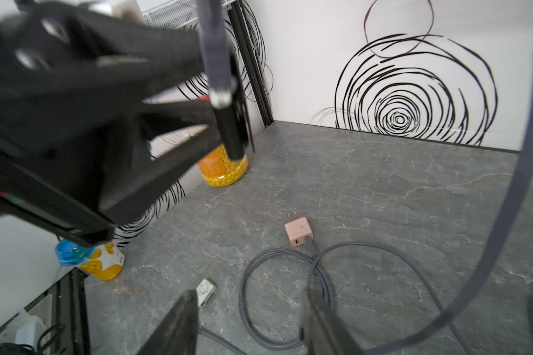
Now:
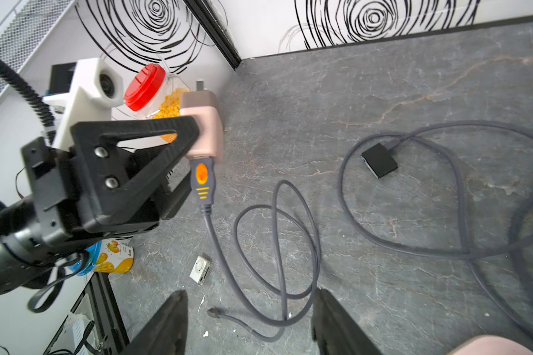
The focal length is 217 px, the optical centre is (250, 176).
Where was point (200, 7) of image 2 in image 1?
[255, 70]
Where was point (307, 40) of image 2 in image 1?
[338, 121]
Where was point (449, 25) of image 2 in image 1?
[461, 142]
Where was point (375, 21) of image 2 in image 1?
[400, 122]
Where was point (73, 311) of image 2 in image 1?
[27, 310]
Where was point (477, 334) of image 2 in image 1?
out of view
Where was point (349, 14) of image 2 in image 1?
[379, 111]
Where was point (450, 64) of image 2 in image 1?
[465, 168]
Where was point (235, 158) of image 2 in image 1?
[258, 196]
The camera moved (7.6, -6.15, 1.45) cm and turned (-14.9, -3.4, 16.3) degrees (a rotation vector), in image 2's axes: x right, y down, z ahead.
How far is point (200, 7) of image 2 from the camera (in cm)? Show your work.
Same point in image 1: (255, 70)
Lens distortion: small, but non-square pixels can throw off triangulation
Depth by eye: about 61.8 cm
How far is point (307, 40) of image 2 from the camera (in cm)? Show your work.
Same point in image 1: (338, 121)
Lens distortion: small, but non-square pixels can throw off triangulation
Depth by eye: about 53.8 cm
